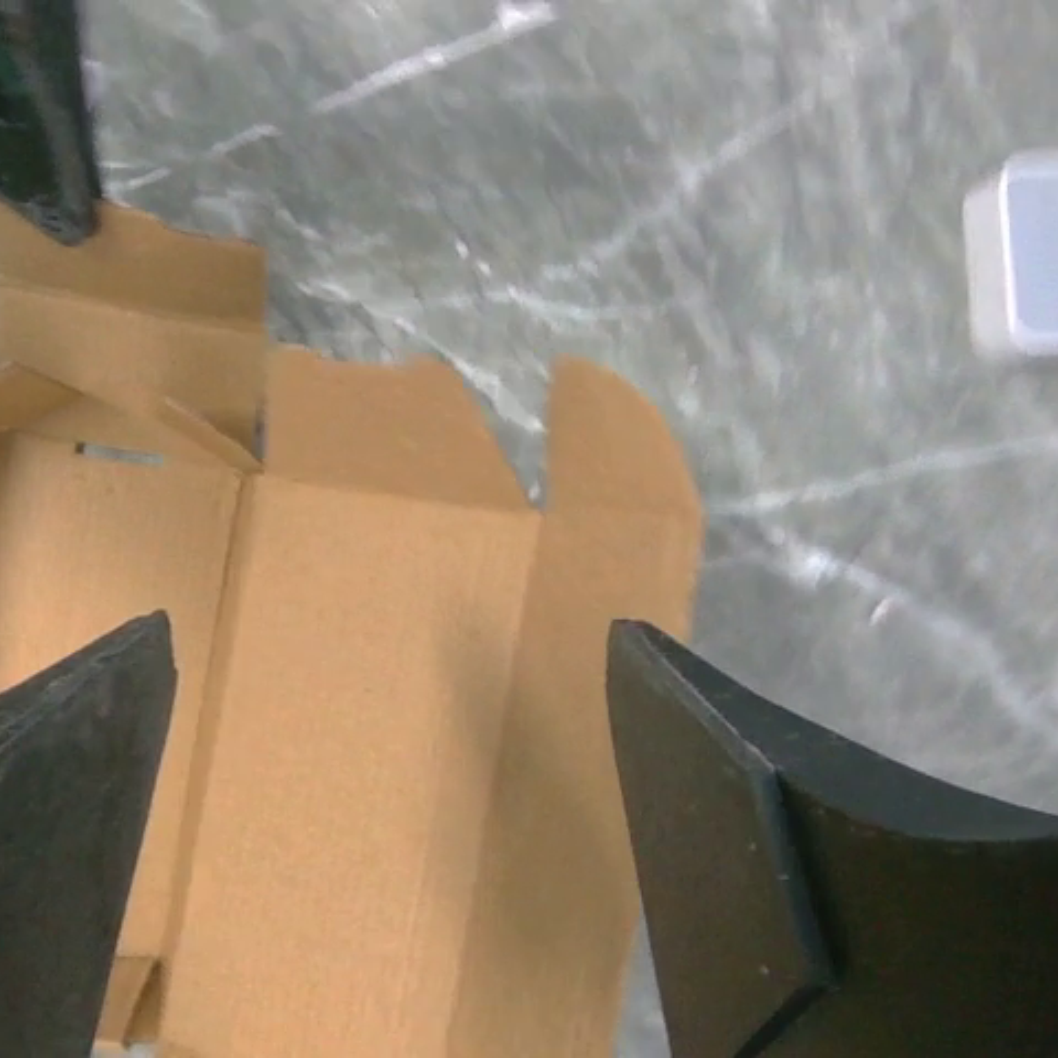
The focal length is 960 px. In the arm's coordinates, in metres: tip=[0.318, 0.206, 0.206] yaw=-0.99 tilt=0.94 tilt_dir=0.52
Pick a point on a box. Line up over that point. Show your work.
Box: pixel (192, 472)
Where the gripper would land: (373, 620)
Offset right in the picture ≈ -0.062 m
Offset up in the picture ≈ 0.051 m
Picture right, in the arm's axes = (cos(yaw), sin(yaw)) = (cos(-0.99), sin(-0.99)) = (0.549, -0.836)
Picture up, in the arm's axes = (-sin(yaw), cos(yaw)) = (0.836, 0.549)
Move = offset right × picture right + offset up × picture up = -0.062 × (0.549, -0.836) + 0.051 × (0.836, 0.549) = (0.009, 0.080) m
Goal = tip + move = (0.318, 0.206) + (0.009, 0.080) = (0.327, 0.286) m
Distance to move = √(0.009² + 0.080²) = 0.081 m
Lined up already (within 0.02 m)? 0.081 ≥ 0.02, so no
